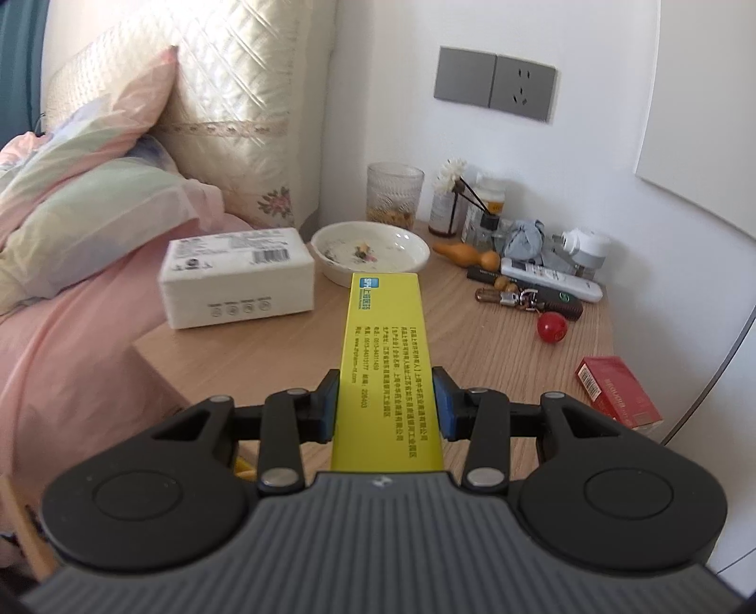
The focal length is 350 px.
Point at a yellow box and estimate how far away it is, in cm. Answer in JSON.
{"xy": [379, 329], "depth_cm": 13.6}
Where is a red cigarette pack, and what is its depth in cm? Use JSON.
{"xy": [615, 393], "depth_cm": 24.0}
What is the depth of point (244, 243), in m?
0.302
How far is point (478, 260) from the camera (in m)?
0.432
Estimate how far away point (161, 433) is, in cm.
6.7
